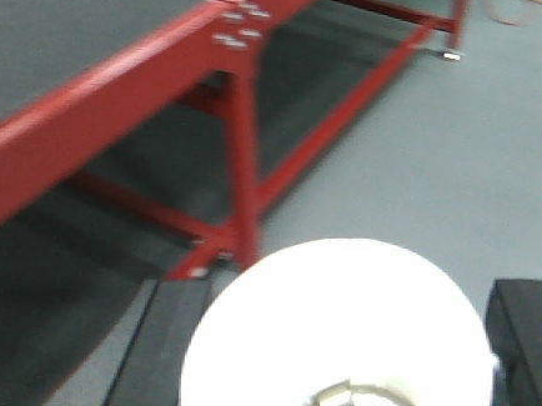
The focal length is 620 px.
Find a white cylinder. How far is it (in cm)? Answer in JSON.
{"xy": [330, 312], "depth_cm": 13.5}
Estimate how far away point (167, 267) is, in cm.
149.8
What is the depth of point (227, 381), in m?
0.102
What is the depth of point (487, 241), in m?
1.615
